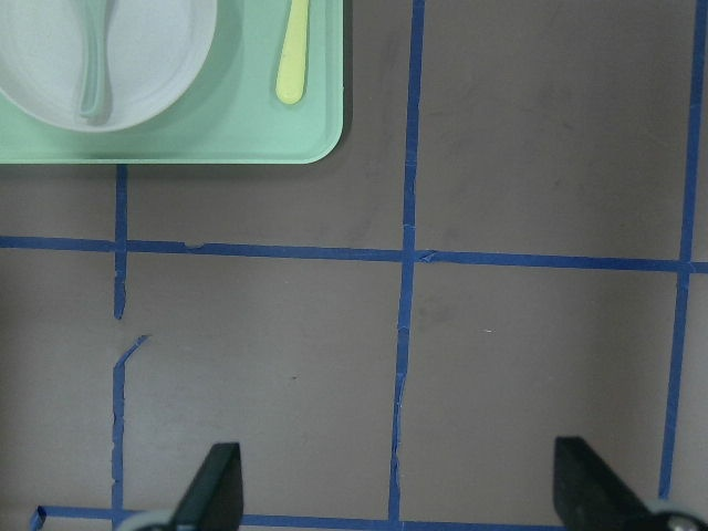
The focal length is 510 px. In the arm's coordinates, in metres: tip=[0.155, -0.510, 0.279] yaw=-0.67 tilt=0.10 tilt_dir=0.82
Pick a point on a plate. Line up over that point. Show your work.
Plate: pixel (158, 38)
Spot straight below the gripper: (371, 335)
Offset right in the image ≈ -0.168 m
Offset up in the image ≈ 0.251 m
Image right, in the arm's axes = (cos(yaw), sin(yaw)) = (cos(-0.67), sin(-0.67)) = (0.784, -0.621)
Image up, in the arm's axes = (-sin(yaw), cos(yaw)) = (0.621, 0.784)
Move = offset right × image right + offset up × image up = -0.168 × (0.784, -0.621) + 0.251 × (0.621, 0.784) = (0.024, 0.301) m
Target = tip + move = (0.155, -0.510) + (0.024, 0.301) = (0.179, -0.209) m
Distance to move = √(0.024² + 0.301²) = 0.302 m
Already lined up (within 0.02 m)? 0.302 ≥ 0.02, so no
